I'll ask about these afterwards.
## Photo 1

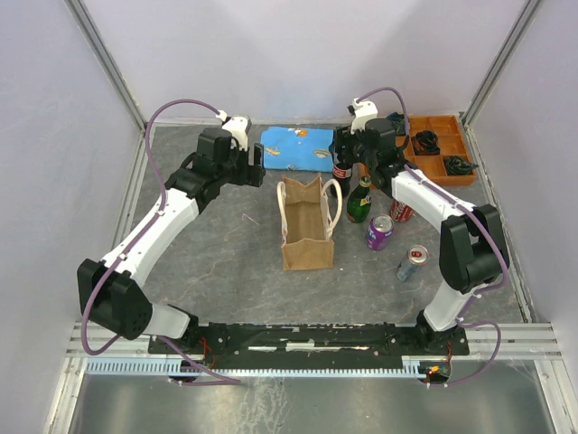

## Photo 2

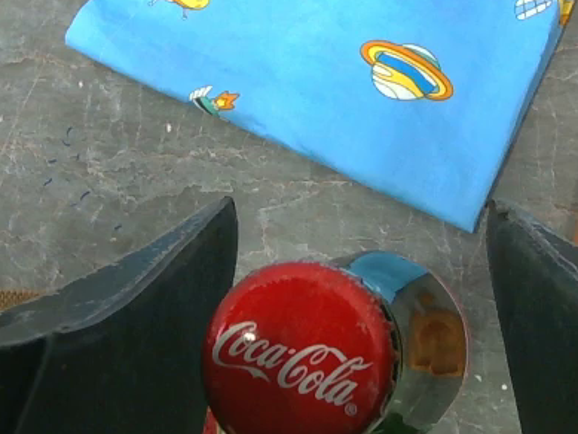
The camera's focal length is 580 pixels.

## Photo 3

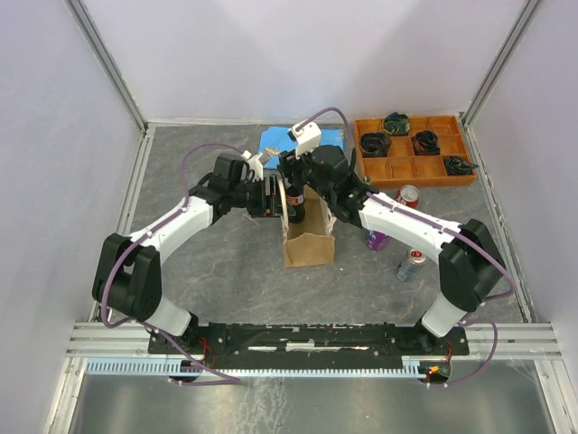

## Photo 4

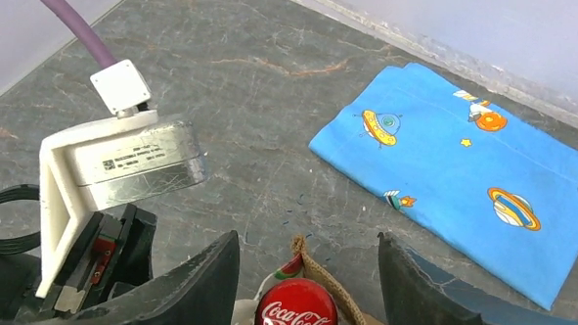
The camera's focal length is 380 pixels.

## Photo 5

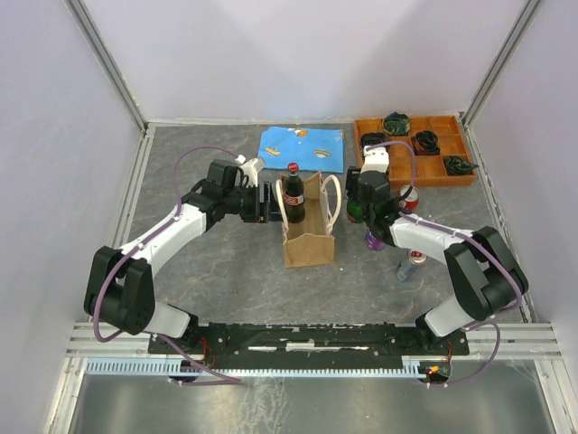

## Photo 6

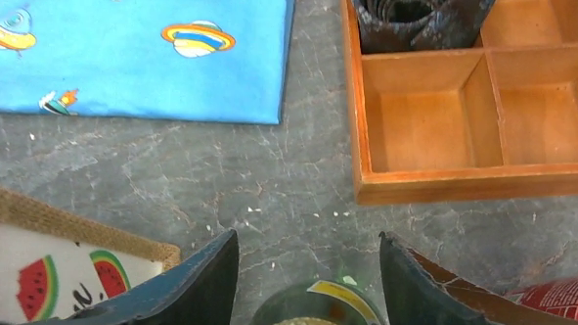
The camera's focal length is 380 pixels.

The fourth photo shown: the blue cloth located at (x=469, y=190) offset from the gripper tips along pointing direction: 17.6 cm.
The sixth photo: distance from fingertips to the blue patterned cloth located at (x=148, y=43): 24.9 cm.
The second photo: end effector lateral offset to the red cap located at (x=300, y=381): Left by 0.7 cm.
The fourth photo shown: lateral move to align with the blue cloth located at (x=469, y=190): Right by 16.6 cm.
